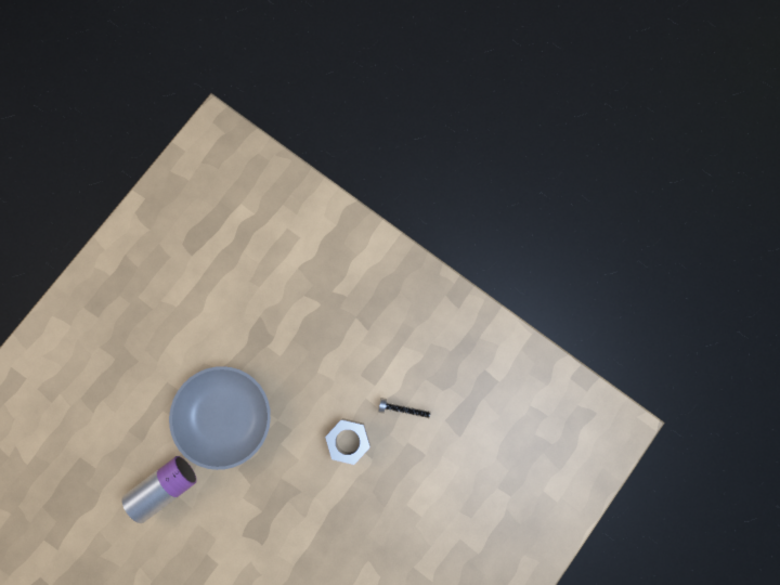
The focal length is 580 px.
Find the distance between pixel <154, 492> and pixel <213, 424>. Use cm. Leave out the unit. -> 8.1
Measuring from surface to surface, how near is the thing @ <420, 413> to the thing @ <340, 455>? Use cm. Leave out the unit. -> 1.8
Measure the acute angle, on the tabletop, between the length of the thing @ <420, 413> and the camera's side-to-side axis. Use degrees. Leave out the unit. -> 11
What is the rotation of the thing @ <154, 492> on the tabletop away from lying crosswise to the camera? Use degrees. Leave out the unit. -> 37
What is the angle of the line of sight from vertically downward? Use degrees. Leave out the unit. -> 8
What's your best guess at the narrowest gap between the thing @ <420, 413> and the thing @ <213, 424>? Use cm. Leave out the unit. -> 10.6
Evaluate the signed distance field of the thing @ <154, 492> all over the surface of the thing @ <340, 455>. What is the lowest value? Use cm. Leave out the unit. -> 13.4
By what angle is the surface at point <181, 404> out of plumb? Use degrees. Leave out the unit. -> 42
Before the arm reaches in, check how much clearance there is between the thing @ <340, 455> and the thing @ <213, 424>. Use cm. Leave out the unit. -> 5.6
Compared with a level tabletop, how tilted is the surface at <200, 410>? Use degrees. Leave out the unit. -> 4
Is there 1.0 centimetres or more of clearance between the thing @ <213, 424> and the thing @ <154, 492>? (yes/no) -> No.
